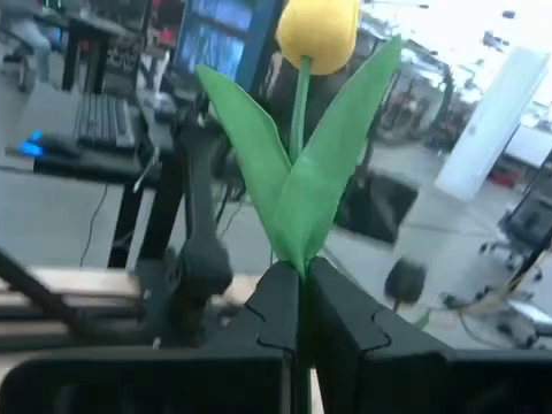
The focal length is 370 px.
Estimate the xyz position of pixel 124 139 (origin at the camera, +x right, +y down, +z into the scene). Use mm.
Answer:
(-416, -185, 1011)

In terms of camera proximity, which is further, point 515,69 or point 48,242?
point 515,69

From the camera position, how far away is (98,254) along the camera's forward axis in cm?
199.0

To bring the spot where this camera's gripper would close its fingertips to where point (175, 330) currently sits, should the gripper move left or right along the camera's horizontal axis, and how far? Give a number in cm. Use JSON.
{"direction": "left", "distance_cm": 16.5}

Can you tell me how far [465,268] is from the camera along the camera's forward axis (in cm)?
370.2

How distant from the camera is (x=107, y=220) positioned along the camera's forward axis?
2.294 m

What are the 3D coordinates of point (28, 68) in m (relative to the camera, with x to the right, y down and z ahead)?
(-2.462, -1.376, 3.604)

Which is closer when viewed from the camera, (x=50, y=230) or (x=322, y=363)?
(x=322, y=363)

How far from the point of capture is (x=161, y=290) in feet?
2.113

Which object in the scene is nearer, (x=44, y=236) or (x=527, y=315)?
(x=44, y=236)

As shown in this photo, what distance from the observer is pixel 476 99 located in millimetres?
4694

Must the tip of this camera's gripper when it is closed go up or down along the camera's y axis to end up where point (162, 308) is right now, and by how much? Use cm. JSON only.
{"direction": "down", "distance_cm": 14.8}

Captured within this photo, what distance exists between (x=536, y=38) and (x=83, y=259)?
16.774ft

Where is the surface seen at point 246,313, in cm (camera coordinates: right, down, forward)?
(-0.6, 2.0, 7.1)

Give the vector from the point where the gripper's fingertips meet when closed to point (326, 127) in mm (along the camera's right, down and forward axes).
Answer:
(8, -43, 4)

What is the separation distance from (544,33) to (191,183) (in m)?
5.181

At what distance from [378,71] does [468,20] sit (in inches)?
209.39

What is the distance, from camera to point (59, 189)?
238.4 cm

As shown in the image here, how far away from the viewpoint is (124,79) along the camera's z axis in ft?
10.820

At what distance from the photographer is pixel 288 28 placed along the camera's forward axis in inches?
5.61

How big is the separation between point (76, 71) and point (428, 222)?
397.9 cm

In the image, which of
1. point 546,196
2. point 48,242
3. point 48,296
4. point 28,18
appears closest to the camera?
point 48,296

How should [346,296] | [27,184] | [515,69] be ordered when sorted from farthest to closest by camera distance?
[515,69] > [27,184] > [346,296]

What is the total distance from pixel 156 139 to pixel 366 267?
7.945ft

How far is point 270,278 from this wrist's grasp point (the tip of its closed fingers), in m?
0.021

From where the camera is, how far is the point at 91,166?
89.2 cm

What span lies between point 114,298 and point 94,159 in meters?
0.445
